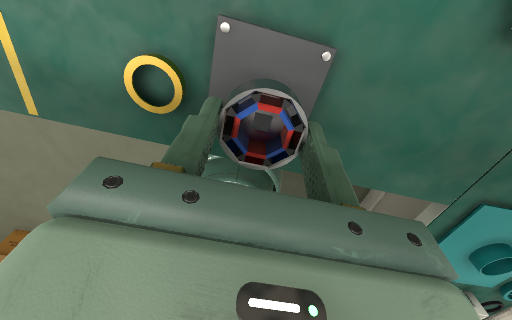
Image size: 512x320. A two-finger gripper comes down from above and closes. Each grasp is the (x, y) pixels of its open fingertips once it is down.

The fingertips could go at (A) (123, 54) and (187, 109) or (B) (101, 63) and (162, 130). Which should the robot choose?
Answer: A

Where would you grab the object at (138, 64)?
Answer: [[128, 47], [182, 115]]

